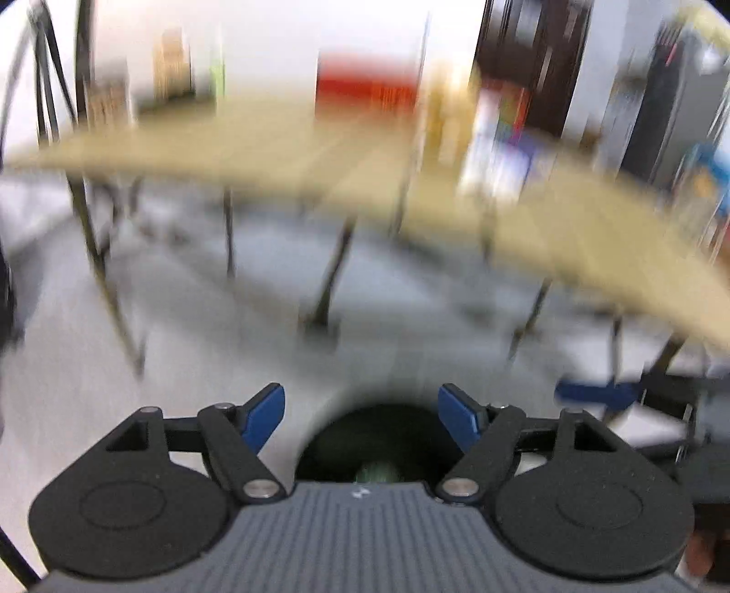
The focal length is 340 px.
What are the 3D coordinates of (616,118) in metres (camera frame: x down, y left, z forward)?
(-1.929, -2.625, 2.369)

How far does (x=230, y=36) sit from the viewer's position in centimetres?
139.6

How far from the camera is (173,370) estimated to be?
0.643 metres

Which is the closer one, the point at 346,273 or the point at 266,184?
the point at 266,184

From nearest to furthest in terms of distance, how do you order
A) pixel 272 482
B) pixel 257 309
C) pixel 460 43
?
pixel 272 482, pixel 257 309, pixel 460 43

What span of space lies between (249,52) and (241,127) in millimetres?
1735

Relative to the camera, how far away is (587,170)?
19.20 inches

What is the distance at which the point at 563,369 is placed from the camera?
79.2 centimetres

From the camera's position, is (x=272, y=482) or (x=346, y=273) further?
(x=346, y=273)

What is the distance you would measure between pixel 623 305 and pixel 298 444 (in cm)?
55.5

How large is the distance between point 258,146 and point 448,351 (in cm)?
65.3

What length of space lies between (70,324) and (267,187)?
867 millimetres

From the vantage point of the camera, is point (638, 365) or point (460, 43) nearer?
point (638, 365)

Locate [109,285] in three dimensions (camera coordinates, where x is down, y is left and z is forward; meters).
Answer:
(-0.035, 0.442, 0.478)

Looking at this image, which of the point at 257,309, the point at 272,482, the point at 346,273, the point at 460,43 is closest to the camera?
the point at 272,482

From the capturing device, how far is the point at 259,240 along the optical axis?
3.432ft

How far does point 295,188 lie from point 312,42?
1.747 metres

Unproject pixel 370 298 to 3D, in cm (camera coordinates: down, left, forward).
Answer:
(-2.0, -2.3, 90.3)

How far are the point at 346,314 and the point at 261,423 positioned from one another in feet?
2.391

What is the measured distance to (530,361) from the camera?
31.53 inches

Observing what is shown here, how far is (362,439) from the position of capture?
0.424 metres

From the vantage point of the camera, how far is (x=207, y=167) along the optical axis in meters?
0.226

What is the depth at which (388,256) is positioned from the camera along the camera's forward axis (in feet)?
3.488
